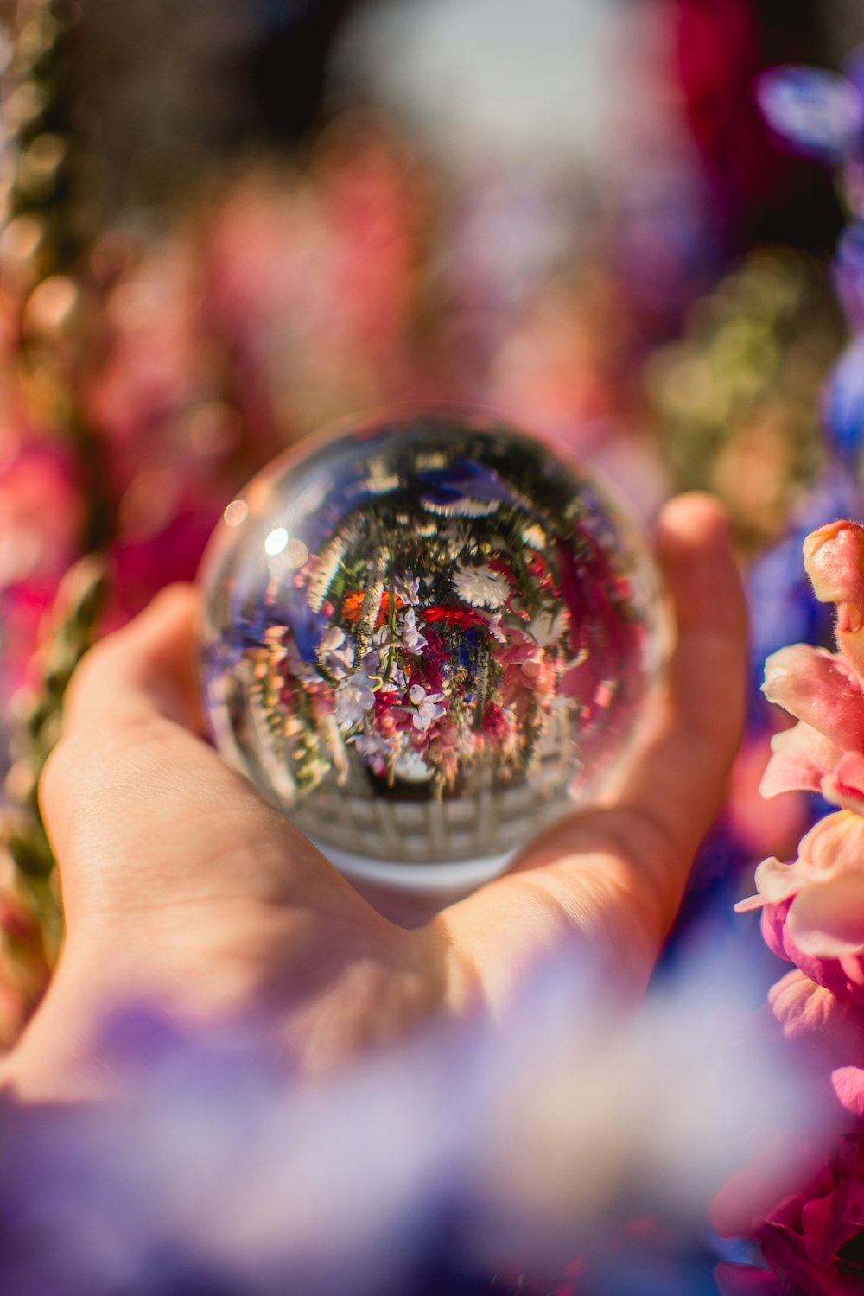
The breadth of the crystal ball is about 0.08 m.
